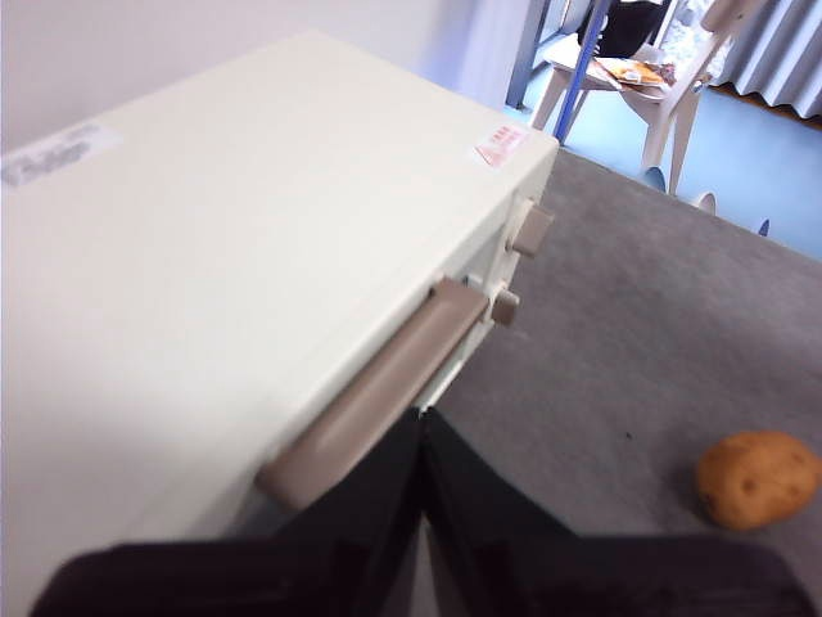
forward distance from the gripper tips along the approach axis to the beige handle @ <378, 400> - 10.1 centimetres
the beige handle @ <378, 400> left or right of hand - left
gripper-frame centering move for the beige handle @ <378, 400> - 1.8 centimetres to the left, 4.5 centimetres down
